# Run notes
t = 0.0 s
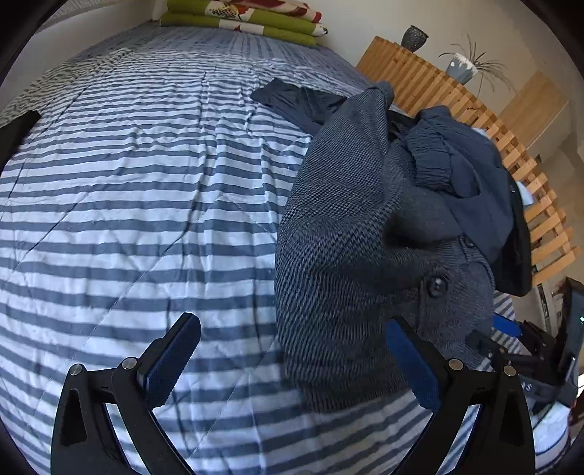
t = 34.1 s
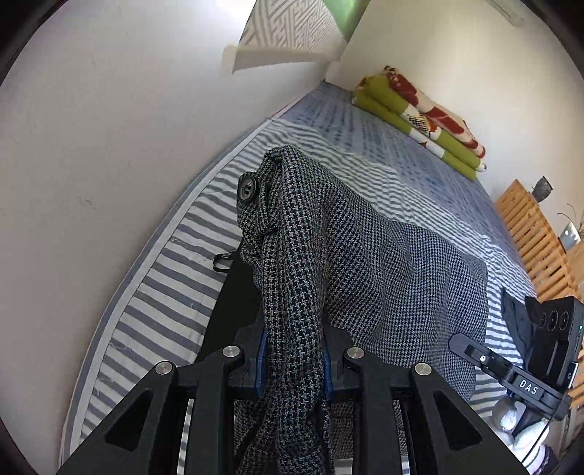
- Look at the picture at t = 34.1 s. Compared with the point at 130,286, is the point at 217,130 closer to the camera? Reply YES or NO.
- NO
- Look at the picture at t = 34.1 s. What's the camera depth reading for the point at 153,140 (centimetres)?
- 18.6 cm
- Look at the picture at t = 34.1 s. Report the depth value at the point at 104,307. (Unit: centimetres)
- 19.6 cm
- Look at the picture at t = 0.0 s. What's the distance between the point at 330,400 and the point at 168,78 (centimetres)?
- 54.3 cm
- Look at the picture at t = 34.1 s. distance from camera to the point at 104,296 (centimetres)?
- 19.4 cm
